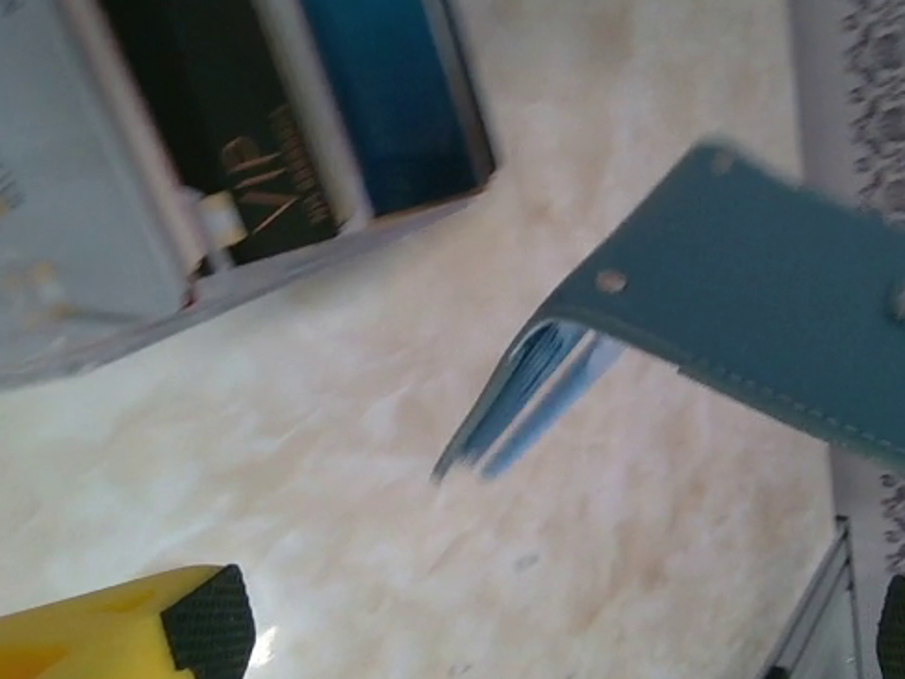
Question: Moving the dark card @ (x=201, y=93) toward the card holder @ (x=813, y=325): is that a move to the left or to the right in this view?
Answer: Right

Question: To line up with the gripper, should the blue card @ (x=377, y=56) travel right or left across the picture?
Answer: Right

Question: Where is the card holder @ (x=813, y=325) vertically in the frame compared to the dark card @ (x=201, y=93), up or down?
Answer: Down

